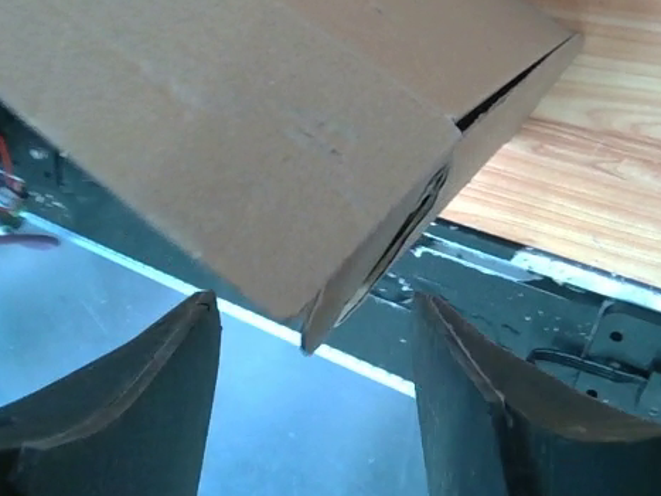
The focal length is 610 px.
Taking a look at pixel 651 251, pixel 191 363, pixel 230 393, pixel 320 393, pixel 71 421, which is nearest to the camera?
pixel 71 421

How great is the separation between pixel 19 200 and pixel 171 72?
483 mm

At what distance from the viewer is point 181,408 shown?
4.07 inches

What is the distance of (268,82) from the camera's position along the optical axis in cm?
12.7

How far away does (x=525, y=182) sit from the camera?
31.4 cm

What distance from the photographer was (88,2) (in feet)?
0.44

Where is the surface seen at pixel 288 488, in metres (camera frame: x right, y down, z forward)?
(-0.037, 0.205, 0.523)

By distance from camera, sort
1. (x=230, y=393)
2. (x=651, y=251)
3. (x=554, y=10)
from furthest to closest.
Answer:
(x=230, y=393) → (x=651, y=251) → (x=554, y=10)

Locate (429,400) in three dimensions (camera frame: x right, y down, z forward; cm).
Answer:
(1.8, 2.7, 11.1)

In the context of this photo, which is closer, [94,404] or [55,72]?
[94,404]

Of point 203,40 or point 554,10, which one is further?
point 554,10

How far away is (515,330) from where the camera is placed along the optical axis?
34.9 cm

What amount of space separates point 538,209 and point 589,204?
0.081ft

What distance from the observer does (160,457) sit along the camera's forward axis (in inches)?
3.53

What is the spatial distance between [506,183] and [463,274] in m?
0.06

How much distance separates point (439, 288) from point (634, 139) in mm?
135

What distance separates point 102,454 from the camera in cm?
6.6

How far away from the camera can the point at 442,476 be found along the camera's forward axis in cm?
10.1

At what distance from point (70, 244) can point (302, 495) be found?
0.30 metres

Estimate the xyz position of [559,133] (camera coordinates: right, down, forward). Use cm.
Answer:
(11.1, -5.5, 29.5)

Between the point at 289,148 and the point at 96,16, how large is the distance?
0.180 feet

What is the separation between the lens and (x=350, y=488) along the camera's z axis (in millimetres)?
482

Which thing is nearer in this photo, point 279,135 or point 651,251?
point 279,135
